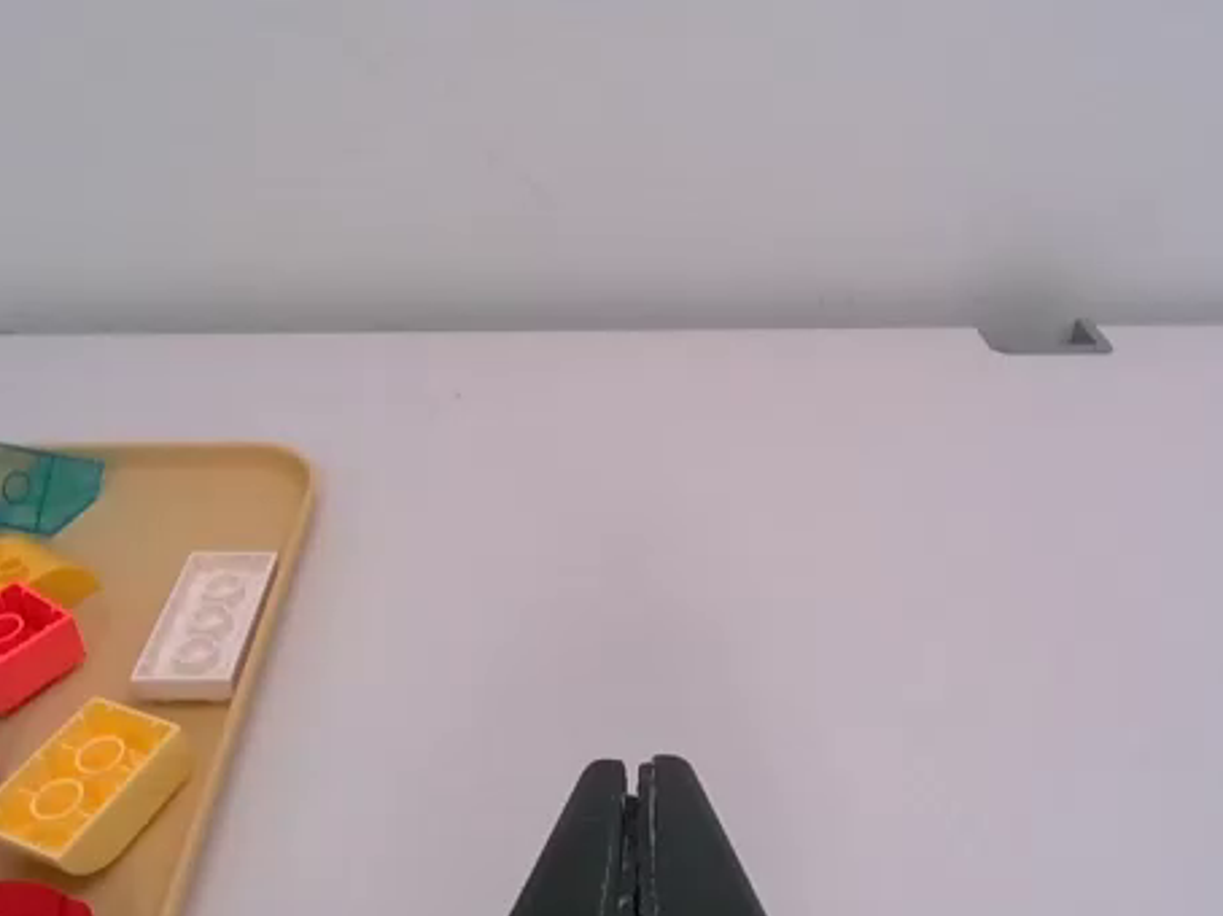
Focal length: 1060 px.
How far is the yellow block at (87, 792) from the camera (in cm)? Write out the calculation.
Physical span: about 3.7 cm
Edge pixels: (42, 747), (132, 837)
Apparent span = sqrt((132 - 42)^2 + (837 - 747)^2) = 127 px
Distance from the camera = focal length * physical span / apparent span = 1060 * 3.7 / 127 = 30.9 cm
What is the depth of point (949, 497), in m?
0.445
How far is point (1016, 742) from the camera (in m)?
0.337
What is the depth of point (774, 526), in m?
0.427
